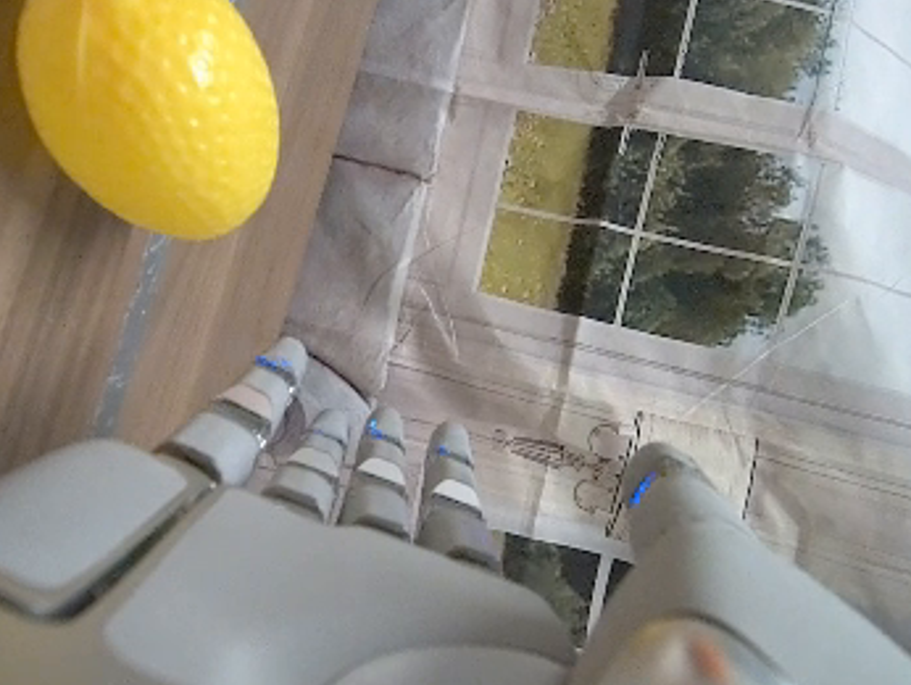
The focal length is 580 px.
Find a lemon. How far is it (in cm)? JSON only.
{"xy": [143, 69], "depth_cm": 12.4}
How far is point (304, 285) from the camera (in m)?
0.509
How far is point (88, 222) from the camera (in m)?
0.184
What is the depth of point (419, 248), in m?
0.506
